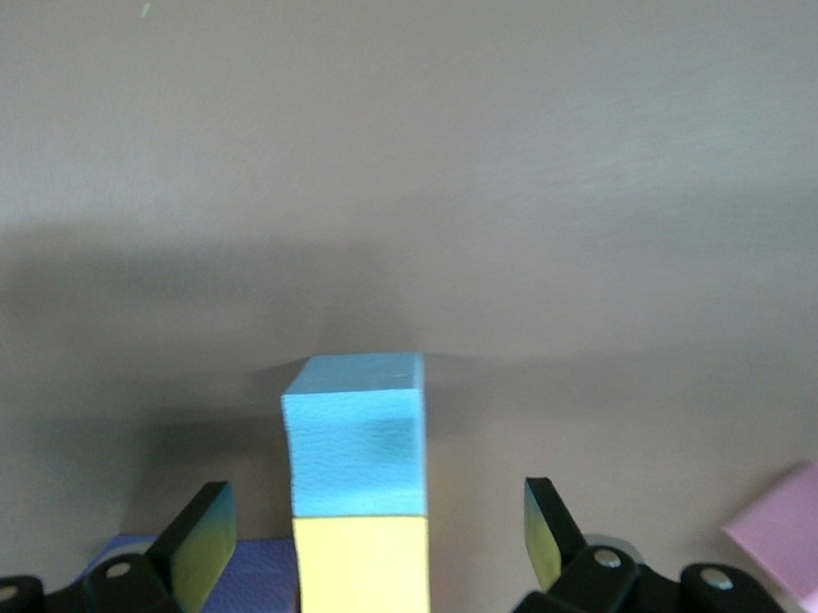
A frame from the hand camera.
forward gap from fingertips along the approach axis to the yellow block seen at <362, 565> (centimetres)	5.4
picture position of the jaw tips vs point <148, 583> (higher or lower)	higher
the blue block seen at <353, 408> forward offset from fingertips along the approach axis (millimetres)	49
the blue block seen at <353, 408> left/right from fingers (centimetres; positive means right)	-1.4
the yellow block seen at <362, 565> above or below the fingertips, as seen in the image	below
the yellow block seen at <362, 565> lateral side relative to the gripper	left
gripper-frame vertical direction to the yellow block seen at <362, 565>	down
